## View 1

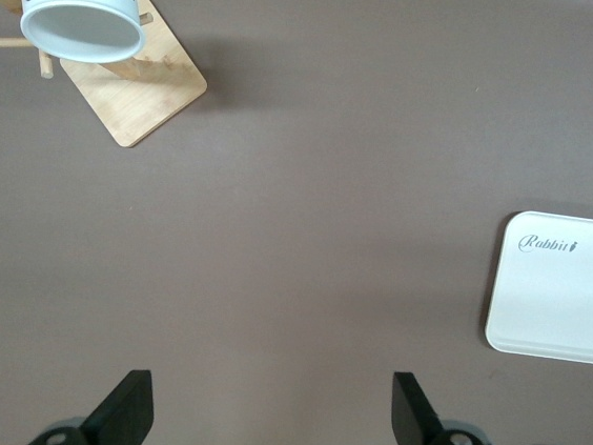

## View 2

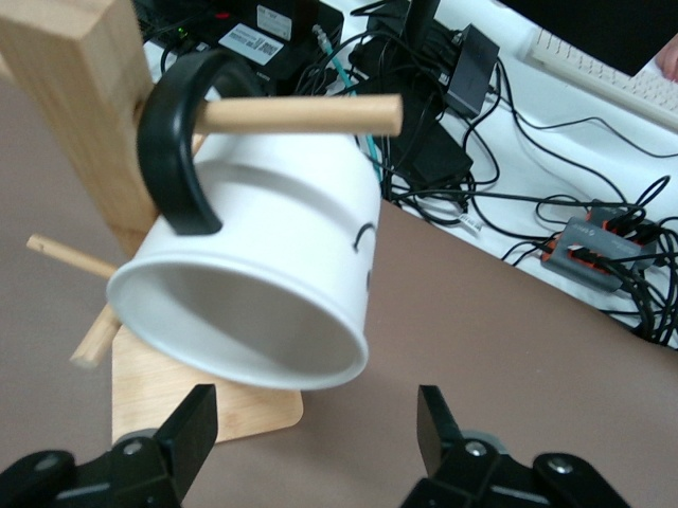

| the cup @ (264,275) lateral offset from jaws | 1.2 cm left |
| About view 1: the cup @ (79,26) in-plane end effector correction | 19.1 cm left and 23.9 cm up |
